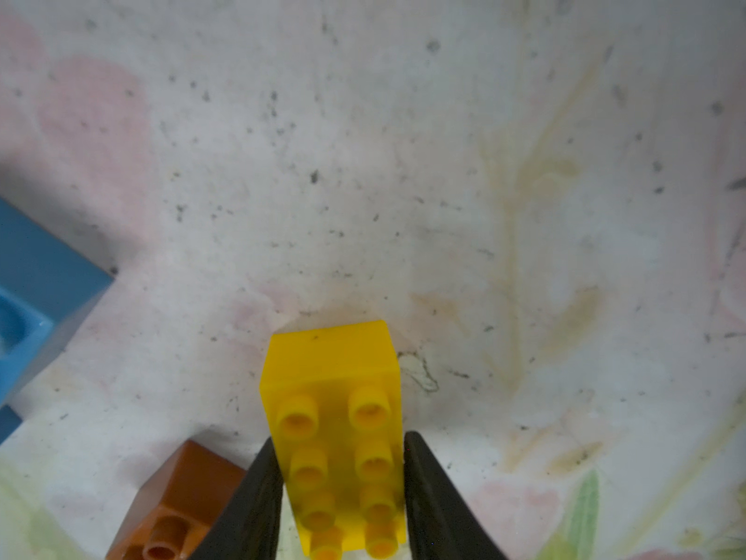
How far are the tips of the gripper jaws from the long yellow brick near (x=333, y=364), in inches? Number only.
1.5
